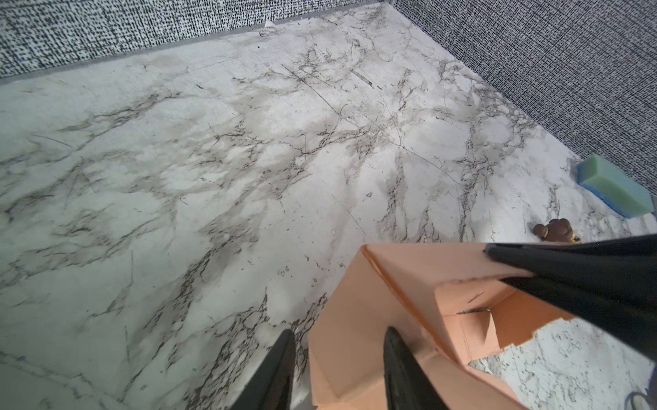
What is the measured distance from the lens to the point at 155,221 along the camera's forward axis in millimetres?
179

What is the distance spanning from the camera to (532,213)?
33.1 centimetres

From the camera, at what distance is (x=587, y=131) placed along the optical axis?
19.29 inches

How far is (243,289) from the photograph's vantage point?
17.6 cm

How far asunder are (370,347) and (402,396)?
1.35 inches

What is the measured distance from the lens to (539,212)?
33.7cm

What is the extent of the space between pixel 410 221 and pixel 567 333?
0.206m

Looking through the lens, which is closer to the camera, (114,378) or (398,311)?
(398,311)

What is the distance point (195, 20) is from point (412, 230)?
370 mm

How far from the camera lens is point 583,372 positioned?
0.234 meters

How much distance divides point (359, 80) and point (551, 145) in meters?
0.406

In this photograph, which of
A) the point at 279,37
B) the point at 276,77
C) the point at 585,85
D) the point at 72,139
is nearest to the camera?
the point at 72,139

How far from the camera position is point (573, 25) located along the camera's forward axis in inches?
16.85

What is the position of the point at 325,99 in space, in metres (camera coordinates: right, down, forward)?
(-0.014, -0.136, 0.304)

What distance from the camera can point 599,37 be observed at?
416 millimetres

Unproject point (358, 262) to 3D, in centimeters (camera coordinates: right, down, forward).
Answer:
(1.0, 2.3, 10.5)

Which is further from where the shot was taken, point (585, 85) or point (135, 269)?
point (585, 85)
